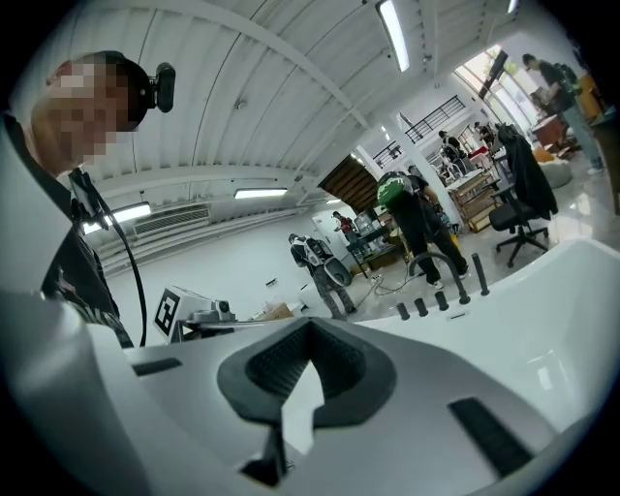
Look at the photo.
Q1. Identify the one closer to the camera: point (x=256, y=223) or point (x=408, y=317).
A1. point (x=408, y=317)

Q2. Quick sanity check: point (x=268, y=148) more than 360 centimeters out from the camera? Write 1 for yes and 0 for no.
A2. 0

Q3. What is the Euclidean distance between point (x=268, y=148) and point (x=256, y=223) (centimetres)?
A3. 193 centimeters

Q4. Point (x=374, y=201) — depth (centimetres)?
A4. 424 centimeters

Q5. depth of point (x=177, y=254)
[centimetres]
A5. 222 centimeters

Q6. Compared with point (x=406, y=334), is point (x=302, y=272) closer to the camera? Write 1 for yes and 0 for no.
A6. 0

